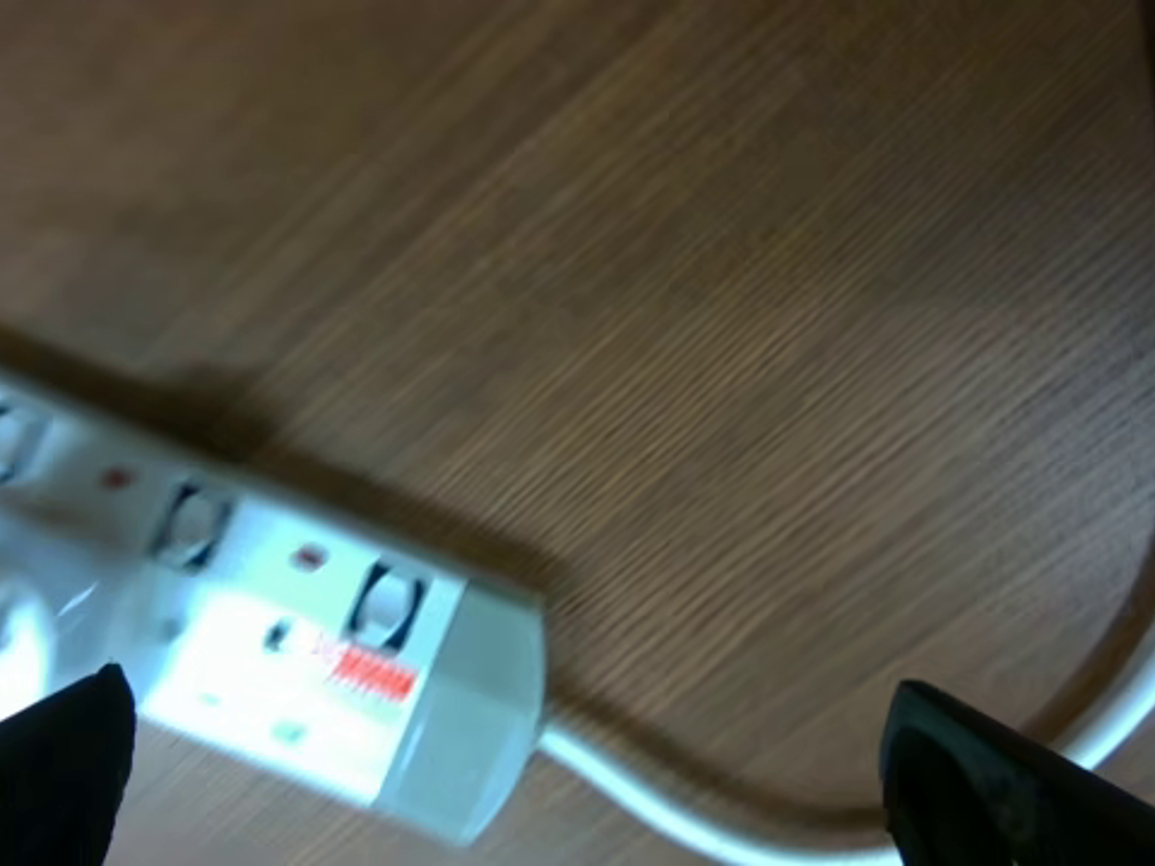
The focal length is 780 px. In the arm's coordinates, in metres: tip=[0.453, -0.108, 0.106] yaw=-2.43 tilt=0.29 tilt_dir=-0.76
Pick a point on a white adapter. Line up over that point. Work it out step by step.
White adapter: pixel (318, 648)
Where the gripper would land: (523, 497)
Error right in the image ≈ -0.052 m
Error up in the image ≈ -0.034 m
Image right, in the arm's axes = (cos(yaw), sin(yaw)) = (cos(-2.43), sin(-2.43)) = (-0.757, -0.653)
Image up, in the arm's axes = (-sin(yaw), cos(yaw)) = (0.653, -0.757)
Move = error right × image right + error up × image up = -0.052 × (-0.757, -0.653) + (-0.034) × (0.653, -0.757) = (0.017, 0.060) m
Target = tip + move = (0.453, -0.108) + (0.017, 0.060) = (0.470, -0.048) m
Length of the move = √(0.017² + 0.060²) = 0.062 m
Already lined up (within 0.02 m)? 0.062 ≥ 0.02, so no
